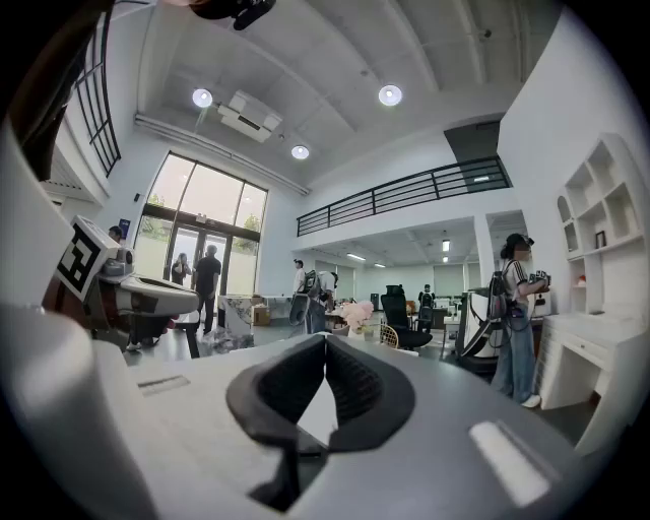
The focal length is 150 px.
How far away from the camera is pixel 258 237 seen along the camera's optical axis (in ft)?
16.38

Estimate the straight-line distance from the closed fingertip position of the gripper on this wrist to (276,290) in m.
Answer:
5.36

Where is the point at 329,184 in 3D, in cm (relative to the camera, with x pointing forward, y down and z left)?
(511.0, -267.6, -12.6)

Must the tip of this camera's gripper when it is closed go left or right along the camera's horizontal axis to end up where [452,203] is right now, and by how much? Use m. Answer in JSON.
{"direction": "right", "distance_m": 2.488}

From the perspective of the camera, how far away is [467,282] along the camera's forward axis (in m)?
5.14

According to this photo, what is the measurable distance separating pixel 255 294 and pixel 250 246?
5.243ft

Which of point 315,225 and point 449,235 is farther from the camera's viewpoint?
point 315,225

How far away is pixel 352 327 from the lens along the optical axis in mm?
549

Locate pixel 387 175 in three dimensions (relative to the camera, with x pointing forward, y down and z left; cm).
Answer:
(366.4, -228.0, -165.6)

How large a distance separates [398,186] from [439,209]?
4.135 feet

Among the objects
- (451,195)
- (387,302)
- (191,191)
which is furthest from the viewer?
(191,191)

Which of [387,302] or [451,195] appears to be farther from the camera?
[451,195]

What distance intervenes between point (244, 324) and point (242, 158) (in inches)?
189.52

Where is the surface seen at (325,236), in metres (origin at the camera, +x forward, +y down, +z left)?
(4.627, -0.718, 0.016)

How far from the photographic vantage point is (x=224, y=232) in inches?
164.83

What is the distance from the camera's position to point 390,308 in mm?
2123

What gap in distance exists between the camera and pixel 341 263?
7259mm

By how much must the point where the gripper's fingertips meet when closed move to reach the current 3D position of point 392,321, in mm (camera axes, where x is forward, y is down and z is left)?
(1944, 853, -980)

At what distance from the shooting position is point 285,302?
5.05 m

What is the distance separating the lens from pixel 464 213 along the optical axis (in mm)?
2233

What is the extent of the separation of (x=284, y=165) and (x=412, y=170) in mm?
4519

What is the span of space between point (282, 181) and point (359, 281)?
226.33 inches

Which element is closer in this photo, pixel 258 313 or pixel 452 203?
pixel 452 203

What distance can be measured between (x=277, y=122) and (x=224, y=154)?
1.87m

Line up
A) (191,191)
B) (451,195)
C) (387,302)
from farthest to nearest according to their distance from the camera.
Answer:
(191,191) > (451,195) > (387,302)

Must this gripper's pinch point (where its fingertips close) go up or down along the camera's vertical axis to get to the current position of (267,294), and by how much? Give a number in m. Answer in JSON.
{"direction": "down", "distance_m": 1.096}

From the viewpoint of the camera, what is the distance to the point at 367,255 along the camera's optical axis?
6031 millimetres
